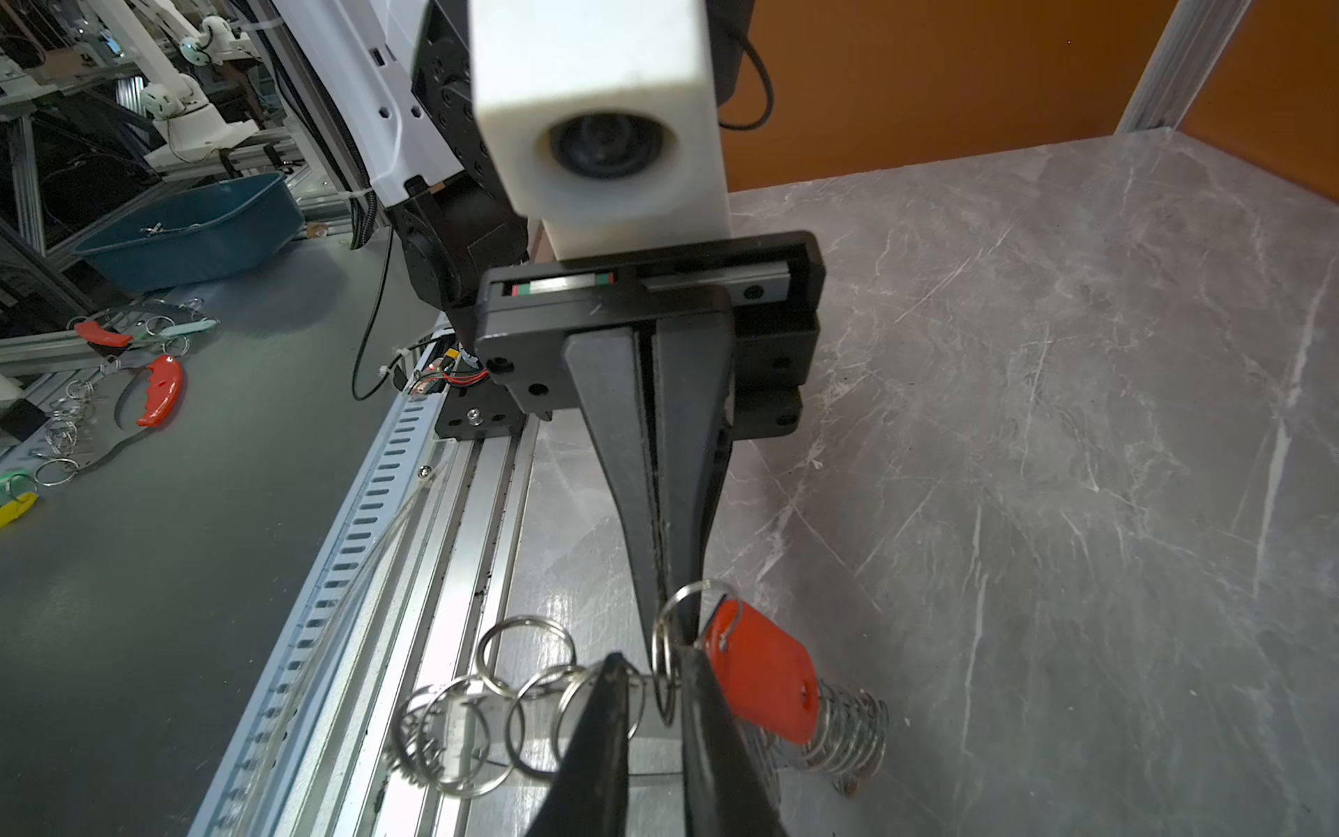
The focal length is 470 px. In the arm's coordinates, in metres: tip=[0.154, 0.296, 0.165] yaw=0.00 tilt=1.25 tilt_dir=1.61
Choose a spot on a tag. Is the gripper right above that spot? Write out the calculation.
Tag: pixel (764, 667)
Going straight down, the gripper lands at: (690, 793)
Error right in the image ≈ 0.025 m
Error up in the image ≈ 0.005 m
Image right, in the arm's axes = (cos(yaw), sin(yaw)) = (cos(0.00), sin(0.00)) = (1.000, 0.000)
Image up, in the arm's axes = (-sin(yaw), cos(yaw)) = (0.000, 1.000)
Move = error right × image right + error up × image up = 0.025 × (1.000, 0.000) + 0.005 × (0.000, 1.000) = (0.025, 0.005) m
New position = tip + move = (0.154, 0.296) + (0.025, 0.005) = (0.179, 0.301) m
Distance to move = √(0.025² + 0.005²) = 0.025 m
Lined up (within 0.02 m)? 0.025 ≥ 0.02, so no
